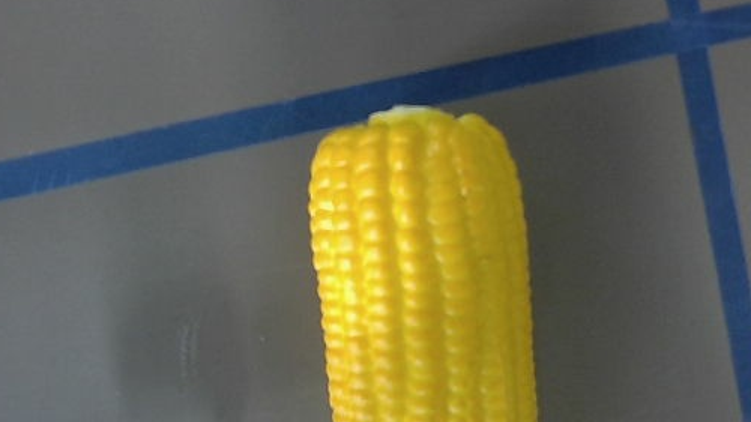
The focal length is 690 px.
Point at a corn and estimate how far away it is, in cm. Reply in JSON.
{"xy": [419, 238], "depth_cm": 14.7}
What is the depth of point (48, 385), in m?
0.184
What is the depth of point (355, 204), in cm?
15.0
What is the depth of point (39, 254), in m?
0.181
